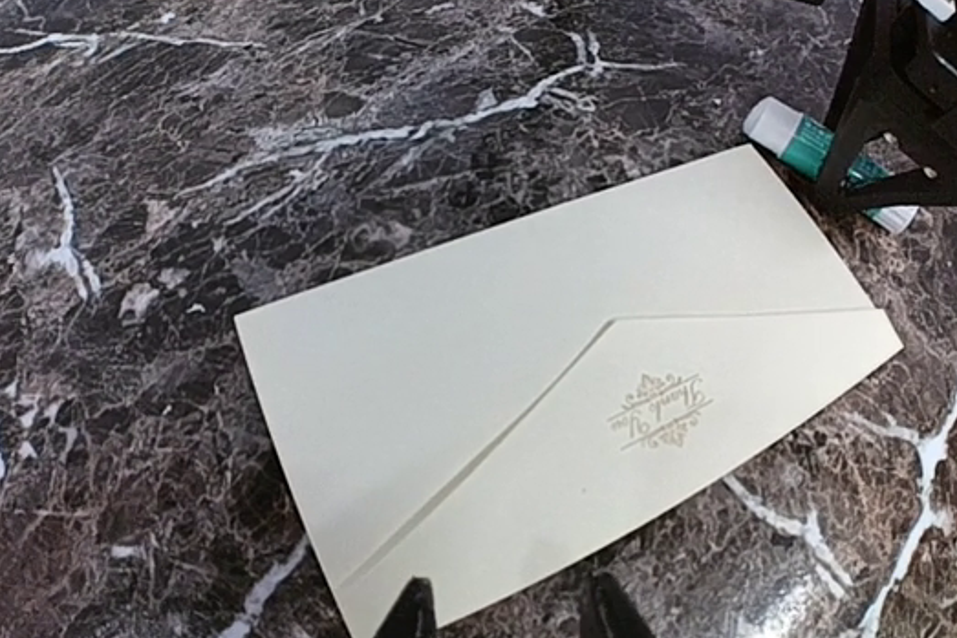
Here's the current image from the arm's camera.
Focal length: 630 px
Question: how much further does the gripper need to advance to be level with the small white cap at column 774, row 119
Answer: 18.9 centimetres

Question: how much further does the gripper need to advance to be level with the envelope at column 494, row 401
Answer: 9.1 centimetres

Question: Is the arm lined up on the envelope at column 494, row 401, give or take 4.1 centimetres? True or false?
Answer: true

